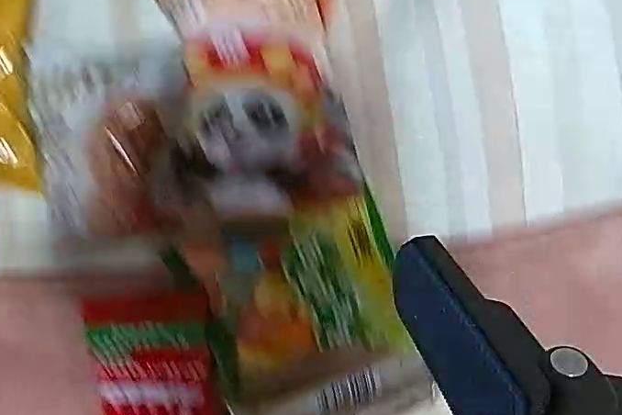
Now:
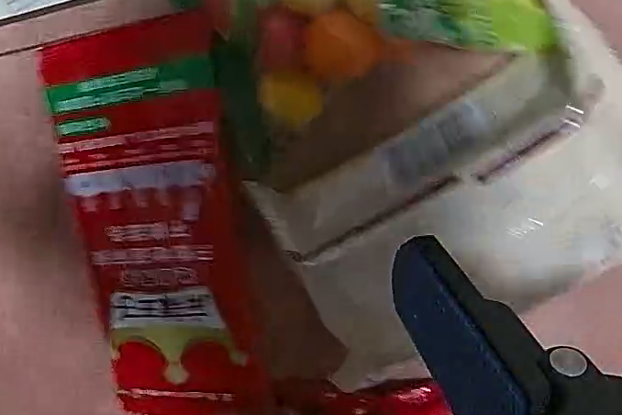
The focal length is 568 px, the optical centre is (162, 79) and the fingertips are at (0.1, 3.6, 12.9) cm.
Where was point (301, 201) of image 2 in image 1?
[260, 412]
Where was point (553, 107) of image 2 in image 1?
[420, 381]
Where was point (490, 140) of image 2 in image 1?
[379, 396]
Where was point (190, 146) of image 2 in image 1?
[187, 379]
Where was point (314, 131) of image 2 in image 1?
[270, 374]
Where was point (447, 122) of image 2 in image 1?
[355, 380]
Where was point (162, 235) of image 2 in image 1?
out of view
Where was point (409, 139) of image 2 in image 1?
[332, 385]
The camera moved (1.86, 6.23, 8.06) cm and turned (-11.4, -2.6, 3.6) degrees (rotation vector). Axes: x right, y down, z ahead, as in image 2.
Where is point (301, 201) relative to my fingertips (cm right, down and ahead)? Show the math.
In image 1: (260, 412)
Lens distortion: too large to triangulate
Estimated depth ≈ 14.3 cm
Right of the camera ≈ 3.6 cm
Down from the camera ≈ 3.2 cm
From the fingertips = (right, down, depth) − fingertips = (3.6, 3.2, 14.3) − (0.1, 3.6, 12.9) = (3.5, -0.4, 1.4) cm
Between the fingers? maybe
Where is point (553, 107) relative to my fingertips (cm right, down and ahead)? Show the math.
In image 1: (420, 381)
Lens distortion: too large to triangulate
Estimated depth ≈ 11.3 cm
Right of the camera ≈ 9.4 cm
Down from the camera ≈ 0.7 cm
From the fingertips = (right, down, depth) − fingertips = (9.4, 0.7, 11.3) − (0.1, 3.6, 12.9) = (9.3, -2.9, -1.6) cm
Between the fingers? no
